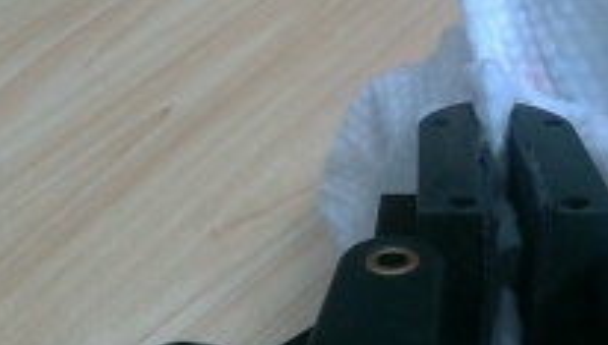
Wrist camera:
Can you tell how far the surface at [166, 45] is from the camera? Tell me briefly.
Close to 28.2 cm.
What's the camera depth reading for the surface at [152, 57]? Tell me briefly.
Somewhere near 28.0 cm.
How far into the scene is the surface at [78, 337], counting from the camera? Tell me briefly.
Approximately 21.5 cm.
From the camera's point of view, which is nearer: the surface at [196, 25] or the surface at [491, 78]? Answer in a sentence.
It looks like the surface at [491, 78] is nearer.
Depth of the surface at [81, 69] from the viewer? Tell me briefly.
28.4 cm, roughly.
how far is it the surface at [196, 25] to the surface at [78, 337]
Tell me briefly.
Estimated: 13.6 cm.
